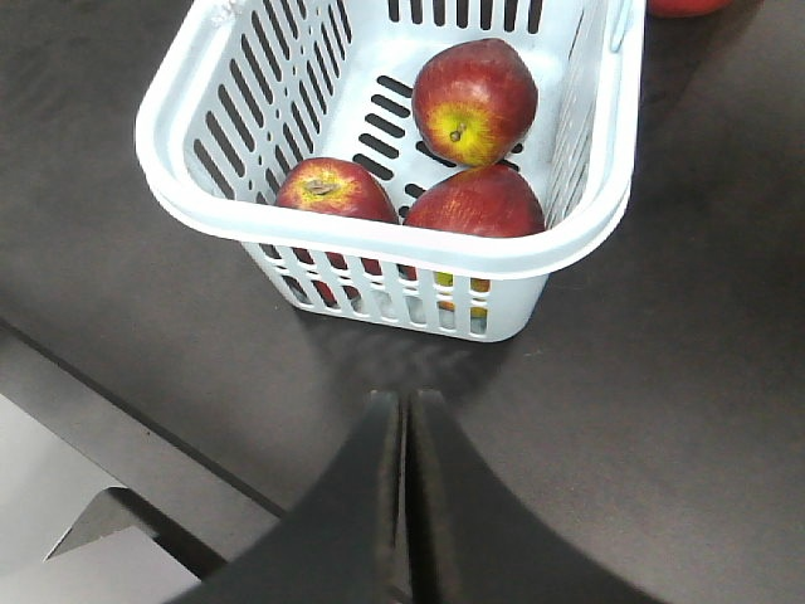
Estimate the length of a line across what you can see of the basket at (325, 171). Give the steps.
Physical size ~ 19.1 cm
Endpoints: (145, 171), (632, 171)
Size in the image = 632 - 145 = 487 px
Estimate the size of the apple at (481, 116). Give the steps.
Physical size ~ 7.1 cm
Endpoints: (447, 48), (503, 158)
Size in the image = sqrt((503 - 447)**2 + (158 - 48)**2) = 123 px
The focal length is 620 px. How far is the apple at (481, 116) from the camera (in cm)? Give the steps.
Depth = focal length * physical size / size in the image = 620 * 7.1 / 123 = 35.8 cm
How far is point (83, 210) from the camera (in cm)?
43.0
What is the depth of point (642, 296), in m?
0.386
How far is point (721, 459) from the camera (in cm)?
33.7
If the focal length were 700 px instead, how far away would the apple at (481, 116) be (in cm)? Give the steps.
Depth = focal length * physical size / size in the image = 700 * 7.1 / 123 = 40.4 cm
